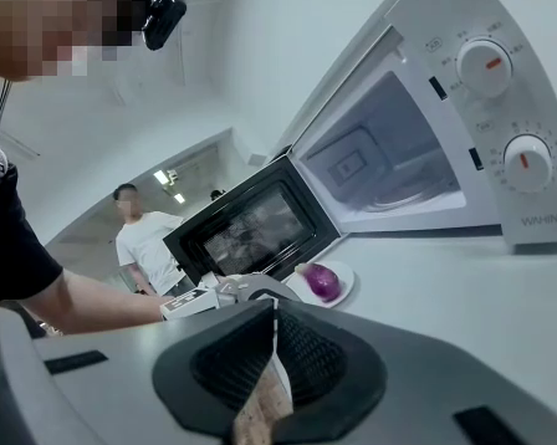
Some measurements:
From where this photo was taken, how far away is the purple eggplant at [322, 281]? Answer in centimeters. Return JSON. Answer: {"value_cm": 28.3}
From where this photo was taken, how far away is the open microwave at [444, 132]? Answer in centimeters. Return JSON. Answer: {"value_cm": 14.5}
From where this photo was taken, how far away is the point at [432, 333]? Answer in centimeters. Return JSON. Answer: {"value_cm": 13.1}
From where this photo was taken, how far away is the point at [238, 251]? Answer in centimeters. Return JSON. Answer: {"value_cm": 42.8}
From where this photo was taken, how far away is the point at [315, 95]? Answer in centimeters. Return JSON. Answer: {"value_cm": 138.3}
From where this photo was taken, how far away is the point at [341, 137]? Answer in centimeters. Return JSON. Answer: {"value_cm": 45.7}
